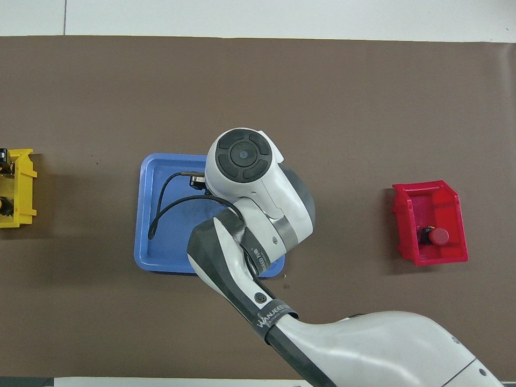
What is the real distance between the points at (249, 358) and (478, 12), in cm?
100.0
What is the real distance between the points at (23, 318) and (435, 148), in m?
1.023
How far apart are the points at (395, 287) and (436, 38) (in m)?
0.612
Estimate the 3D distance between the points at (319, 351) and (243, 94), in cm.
65.0
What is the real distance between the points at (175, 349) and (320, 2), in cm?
89.7
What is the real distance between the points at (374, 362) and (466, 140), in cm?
75.2
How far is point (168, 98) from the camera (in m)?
0.886
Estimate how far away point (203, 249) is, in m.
0.456
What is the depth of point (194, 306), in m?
0.830
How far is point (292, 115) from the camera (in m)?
0.880
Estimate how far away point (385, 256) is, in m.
0.841
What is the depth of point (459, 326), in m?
0.820
